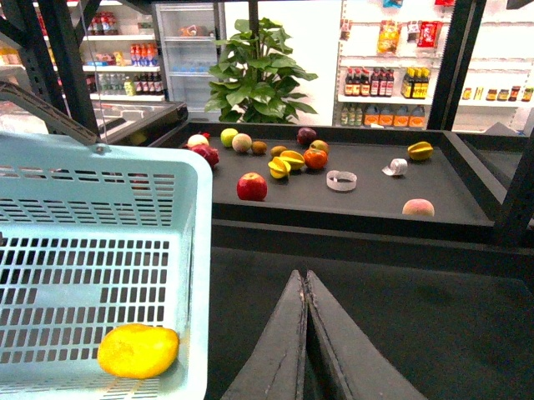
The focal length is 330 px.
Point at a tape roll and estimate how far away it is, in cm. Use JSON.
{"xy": [340, 181], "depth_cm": 110.8}
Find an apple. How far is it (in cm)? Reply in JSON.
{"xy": [251, 183], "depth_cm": 99.3}
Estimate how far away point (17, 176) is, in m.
0.414
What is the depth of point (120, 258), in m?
0.520
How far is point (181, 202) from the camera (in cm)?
46.6
